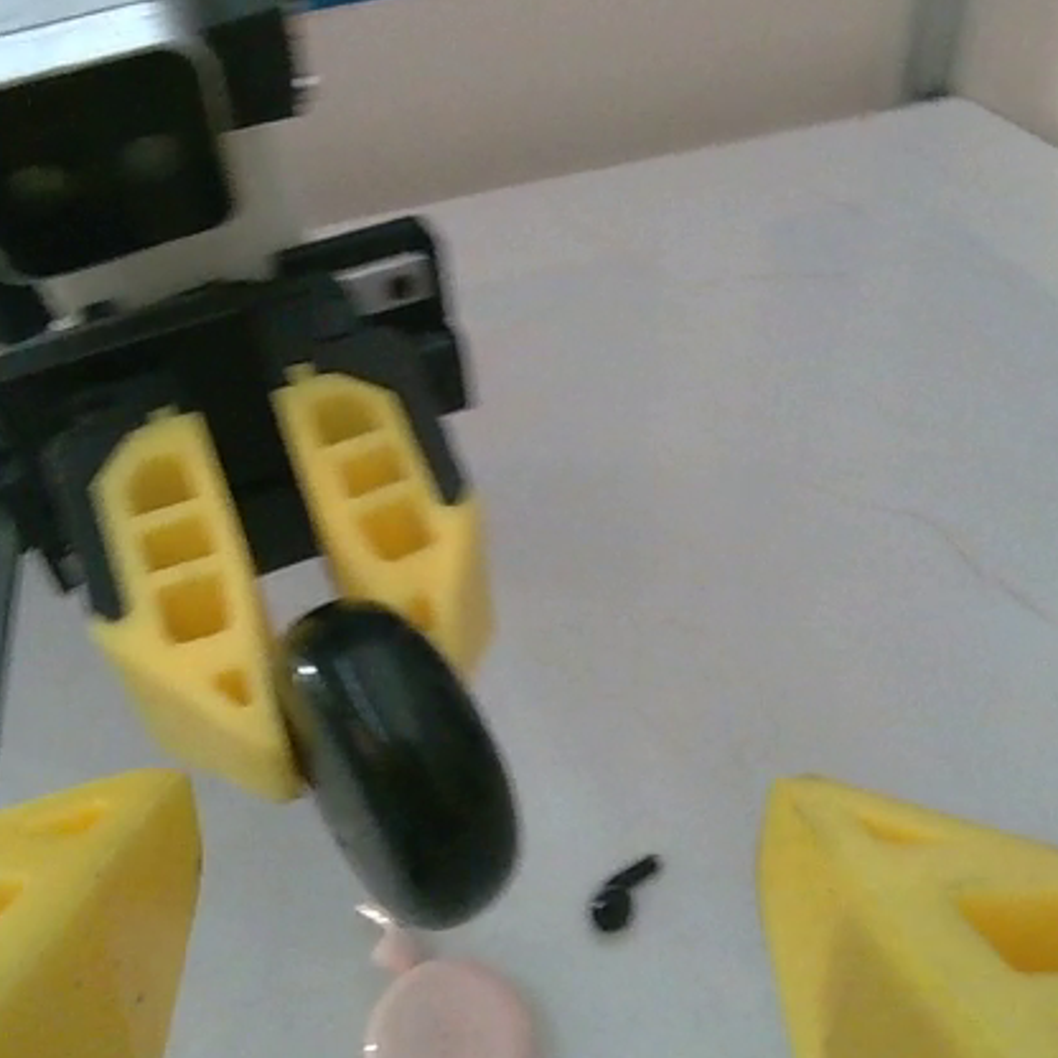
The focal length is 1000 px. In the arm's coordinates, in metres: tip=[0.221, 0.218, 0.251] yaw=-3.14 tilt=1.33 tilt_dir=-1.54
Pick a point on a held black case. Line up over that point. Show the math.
Held black case: pixel (400, 764)
Spot straight below the gripper: below the picture
Gap right in the picture ≈ -0.013 m
Gap up in the picture ≈ 0.023 m
Picture right, in the arm's axes = (cos(yaw), sin(yaw)) = (cos(-3.14), sin(-3.14)) = (-1.000, -0.002)
Picture up, in the arm's axes = (-sin(yaw), cos(yaw)) = (0.002, -1.000)
Move = gap right · picture right + gap up · picture up = -0.013 · (-1.000, -0.002) + 0.023 · (0.002, -1.000) = (0.013, -0.023) m
New position = tip + move = (0.221, 0.218) + (0.013, -0.023) = (0.234, 0.195) m
Length of the move = √(0.013² + (-0.023)²) = 0.026 m
Already lined up (within 0.02 m)? 0.026 ≥ 0.02, so no
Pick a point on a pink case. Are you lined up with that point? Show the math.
Pink case: pixel (451, 1028)
Spot straight below the gripper: below the picture
Gap right in the picture ≈ -0.033 m
Gap up in the picture ≈ 0.066 m
Picture right, in the arm's axes = (cos(yaw), sin(yaw)) = (cos(-3.14), sin(-3.14)) = (-1.000, -0.002)
Picture up, in the arm's axes = (-sin(yaw), cos(yaw)) = (0.002, -1.000)
Move = gap right · picture right + gap up · picture up = -0.033 · (-1.000, -0.002) + 0.066 · (0.002, -1.000) = (0.033, -0.066) m
New position = tip + move = (0.221, 0.218) + (0.033, -0.066) = (0.254, 0.152) m
Length of the move = √(0.033² + (-0.066)²) = 0.074 m
Lined up (within 0.02 m)? 0.074 ≥ 0.02, so no
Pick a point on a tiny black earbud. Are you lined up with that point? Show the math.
Tiny black earbud: pixel (621, 891)
Spot straight below the gripper: below the picture
Gap right in the picture ≈ 0.022 m
Gap up in the picture ≈ 0.107 m
Picture right, in the arm's axes = (cos(yaw), sin(yaw)) = (cos(-3.14), sin(-3.14)) = (-1.000, -0.002)
Picture up, in the arm's axes = (-sin(yaw), cos(yaw)) = (0.002, -1.000)
Move = gap right · picture right + gap up · picture up = 0.022 · (-1.000, -0.002) + 0.107 · (0.002, -1.000) = (-0.022, -0.107) m
New position = tip + move = (0.221, 0.218) + (-0.022, -0.107) = (0.199, 0.111) m
Length of the move = √((-0.022)² + (-0.107)²) = 0.109 m
Lined up (within 0.02 m)? 0.109 ≥ 0.02, so no
